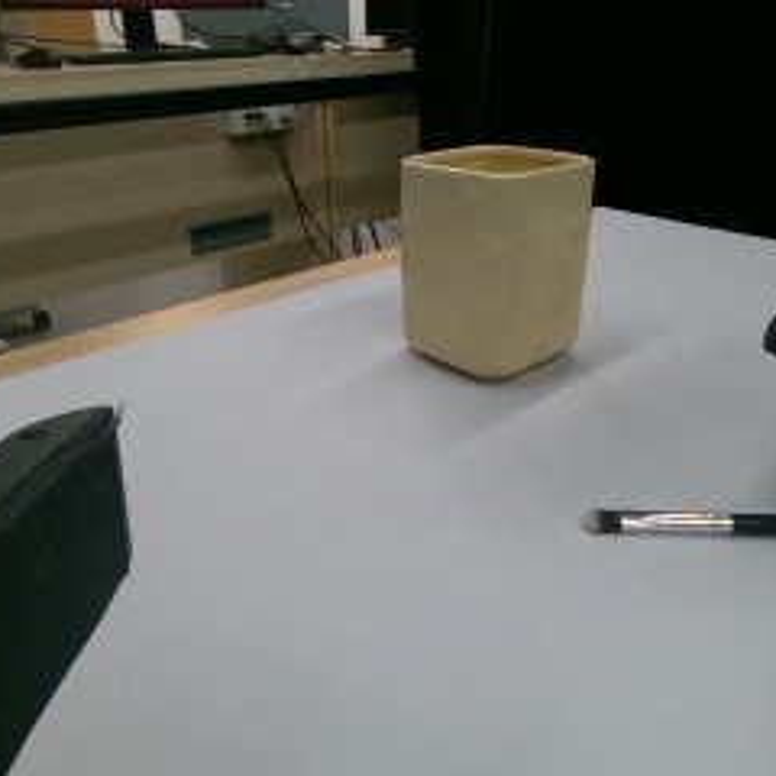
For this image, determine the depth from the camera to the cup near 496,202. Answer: 32.6 centimetres
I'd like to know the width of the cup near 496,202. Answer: 9.8 centimetres
